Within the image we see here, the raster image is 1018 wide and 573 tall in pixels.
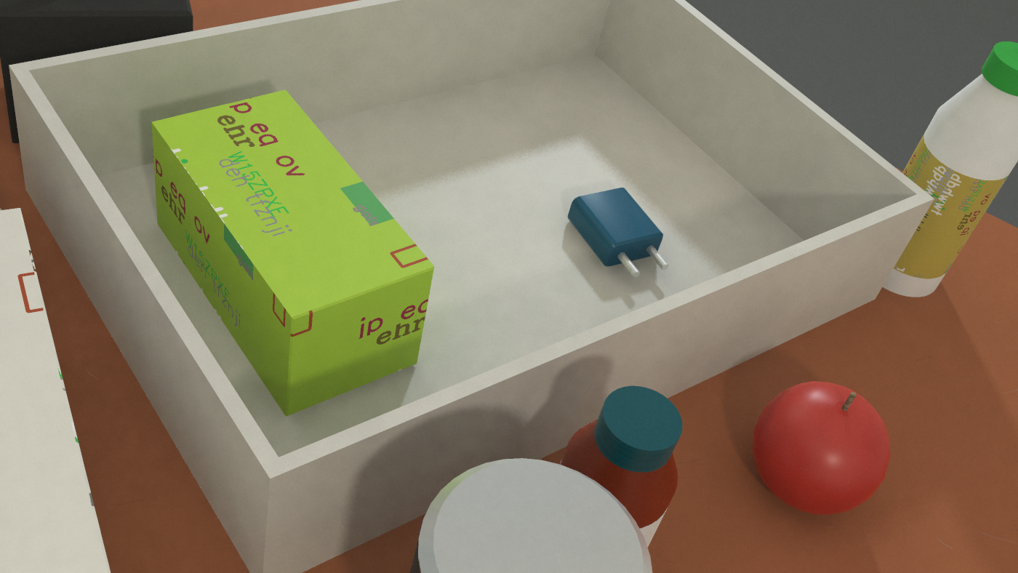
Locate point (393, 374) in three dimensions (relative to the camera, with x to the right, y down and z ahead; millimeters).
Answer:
(-54, 41, 525)

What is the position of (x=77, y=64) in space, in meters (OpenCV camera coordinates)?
(-0.204, -0.105, 0.531)

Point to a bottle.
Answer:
(960, 170)

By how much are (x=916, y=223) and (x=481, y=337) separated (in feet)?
0.79

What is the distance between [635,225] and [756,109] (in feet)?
0.37

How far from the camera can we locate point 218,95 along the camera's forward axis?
59.3 cm

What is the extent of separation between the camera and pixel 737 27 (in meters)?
2.61

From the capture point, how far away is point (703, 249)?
24.99 inches

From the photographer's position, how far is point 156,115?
578 millimetres

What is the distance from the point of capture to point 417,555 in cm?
34.3

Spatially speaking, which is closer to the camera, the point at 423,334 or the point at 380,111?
the point at 423,334

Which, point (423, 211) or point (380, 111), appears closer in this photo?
point (423, 211)

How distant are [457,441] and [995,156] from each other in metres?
0.32

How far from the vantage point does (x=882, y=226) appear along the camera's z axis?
22.37 inches

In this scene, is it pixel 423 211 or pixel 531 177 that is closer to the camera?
pixel 423 211

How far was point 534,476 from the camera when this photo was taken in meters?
0.36

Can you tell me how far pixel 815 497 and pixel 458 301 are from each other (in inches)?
7.72

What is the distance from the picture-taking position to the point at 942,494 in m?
0.54
